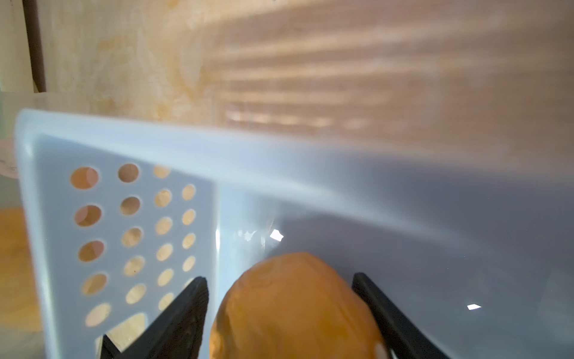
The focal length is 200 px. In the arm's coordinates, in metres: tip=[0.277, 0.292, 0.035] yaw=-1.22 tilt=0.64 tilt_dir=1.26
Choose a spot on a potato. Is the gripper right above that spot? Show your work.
Potato: pixel (295, 310)
Going straight down, the gripper lands at: (281, 287)
Error right in the image: about 0.017 m
Error up in the image: about 0.010 m, ignoring height (the point only appears below the landing spot because of the viewpoint)
Image right, in the arm's axes = (cos(yaw), sin(yaw)) = (cos(-1.22), sin(-1.22)) = (0.344, -0.939)
Image up, in the arm's axes = (-sin(yaw), cos(yaw)) = (0.939, 0.344)
Move = error right * image right + error up * image up = 0.017 * (0.344, -0.939) + 0.010 * (0.939, 0.344) = (0.015, -0.013) m
New position = tip + move = (0.277, 0.292) + (0.015, -0.013) = (0.292, 0.279) m
Length of the move = sqrt(0.015^2 + (-0.013)^2) = 0.01985 m
Lined up (within 0.02 m)? 0.01985 < 0.02, so yes
